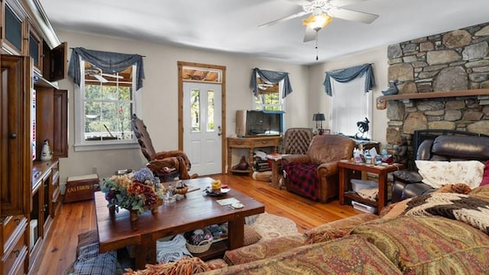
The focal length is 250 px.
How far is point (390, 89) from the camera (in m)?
4.391
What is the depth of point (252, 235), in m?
2.379
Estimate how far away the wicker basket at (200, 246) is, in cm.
199.9
